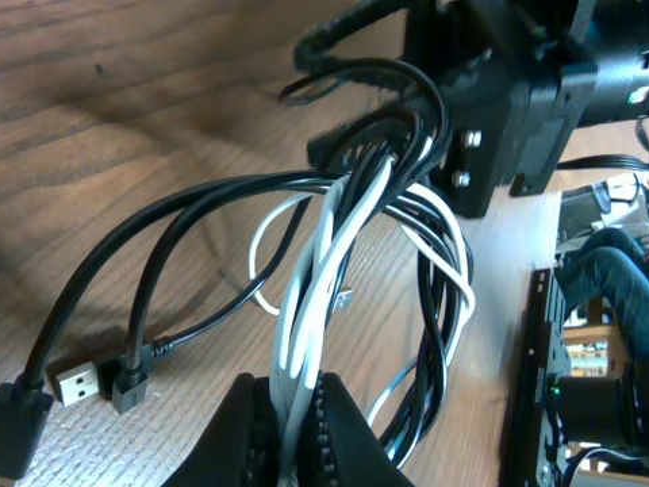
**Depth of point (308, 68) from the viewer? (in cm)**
23.2cm

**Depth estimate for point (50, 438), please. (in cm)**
14.1cm

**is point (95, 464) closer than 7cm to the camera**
no

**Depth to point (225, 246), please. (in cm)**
21.7cm

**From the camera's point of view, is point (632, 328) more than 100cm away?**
yes

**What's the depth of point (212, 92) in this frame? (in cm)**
23.2cm

